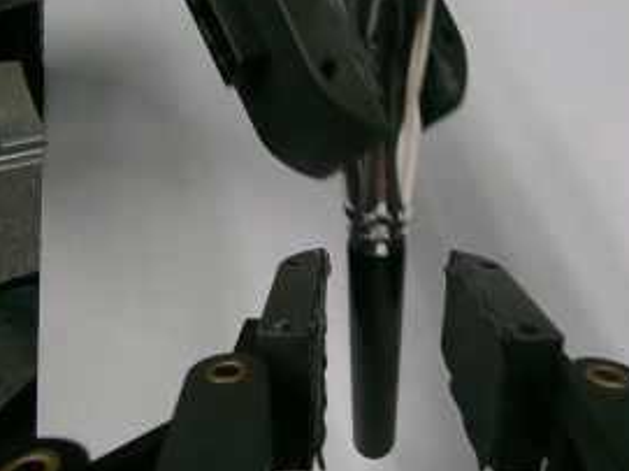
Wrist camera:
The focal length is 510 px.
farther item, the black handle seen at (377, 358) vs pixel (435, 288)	pixel (435, 288)
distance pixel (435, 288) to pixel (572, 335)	5.3cm
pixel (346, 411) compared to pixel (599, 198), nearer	pixel (346, 411)
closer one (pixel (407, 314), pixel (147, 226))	pixel (407, 314)
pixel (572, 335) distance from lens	18.4cm
